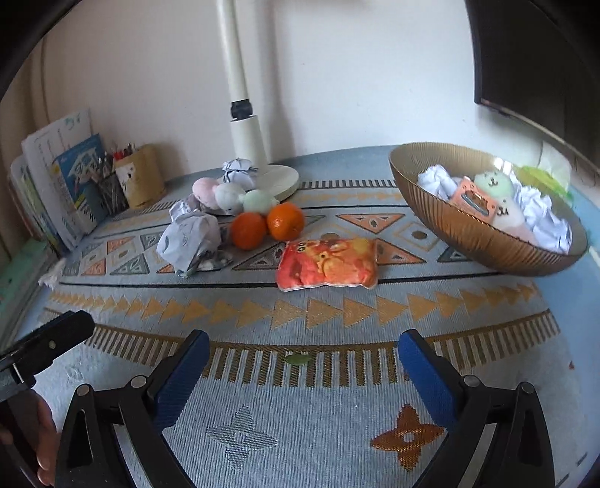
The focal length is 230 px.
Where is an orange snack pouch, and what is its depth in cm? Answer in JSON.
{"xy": [328, 268], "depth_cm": 18.2}
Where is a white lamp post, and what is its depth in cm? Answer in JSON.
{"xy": [244, 113], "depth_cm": 28.9}
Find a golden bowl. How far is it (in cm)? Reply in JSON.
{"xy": [469, 229], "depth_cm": 13.7}
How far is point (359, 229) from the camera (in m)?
0.247
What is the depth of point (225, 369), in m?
0.144
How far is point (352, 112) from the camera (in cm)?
33.6
